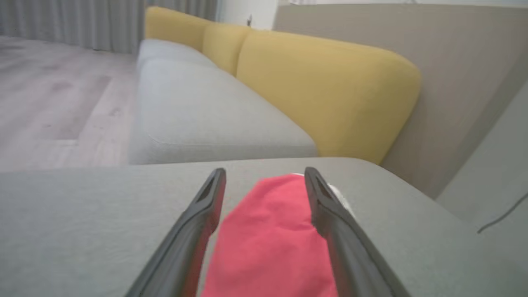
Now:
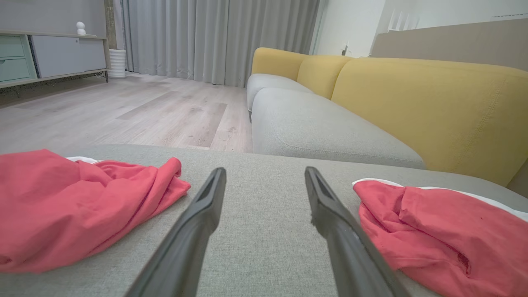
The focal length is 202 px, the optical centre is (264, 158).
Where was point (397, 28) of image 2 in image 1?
[297, 2]
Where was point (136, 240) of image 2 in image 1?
out of view
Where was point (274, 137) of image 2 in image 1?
[142, 131]
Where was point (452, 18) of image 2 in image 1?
out of view
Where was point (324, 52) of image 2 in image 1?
[230, 20]
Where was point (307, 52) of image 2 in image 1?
[213, 18]
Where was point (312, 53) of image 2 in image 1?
[218, 19]
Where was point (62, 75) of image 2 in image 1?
out of view
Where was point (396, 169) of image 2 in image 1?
[279, 167]
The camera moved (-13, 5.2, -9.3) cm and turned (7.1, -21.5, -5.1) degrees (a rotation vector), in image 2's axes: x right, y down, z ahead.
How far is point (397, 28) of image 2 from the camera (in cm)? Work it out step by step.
In image 1: (297, 2)
Lens distortion: too large to triangulate
Depth by eye ≈ 157.8 cm
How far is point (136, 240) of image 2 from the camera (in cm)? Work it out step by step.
In image 1: out of view, so can't triangulate
Depth by eye ≈ 19.7 cm
